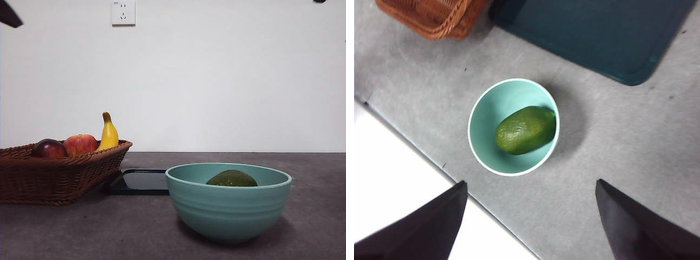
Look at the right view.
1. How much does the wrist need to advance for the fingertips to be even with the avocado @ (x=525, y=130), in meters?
0.167 m.
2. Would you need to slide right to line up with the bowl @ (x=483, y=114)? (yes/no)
No.
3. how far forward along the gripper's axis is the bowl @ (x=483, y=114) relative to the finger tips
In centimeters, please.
20.7 cm.
